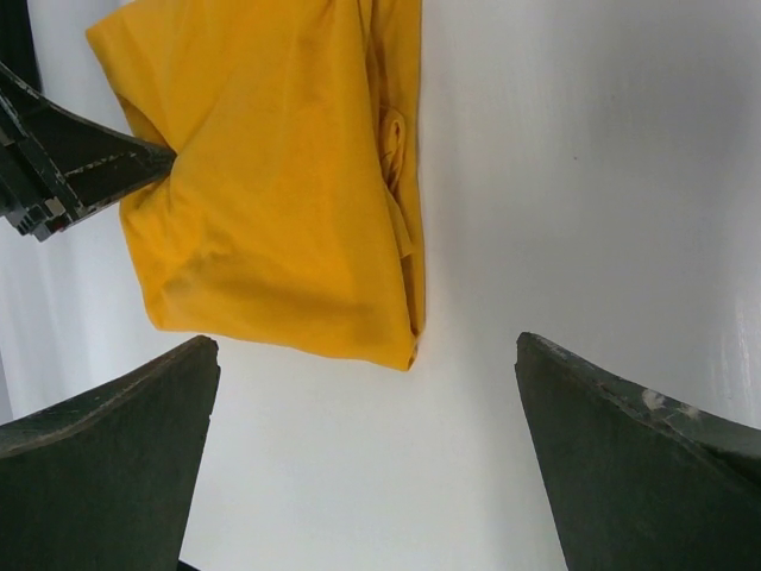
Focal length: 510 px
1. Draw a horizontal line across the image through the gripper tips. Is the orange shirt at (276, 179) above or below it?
above
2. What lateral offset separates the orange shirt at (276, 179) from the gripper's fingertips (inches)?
left: 1.9 in
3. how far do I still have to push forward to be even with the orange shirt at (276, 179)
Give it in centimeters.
roughly 13.6 cm
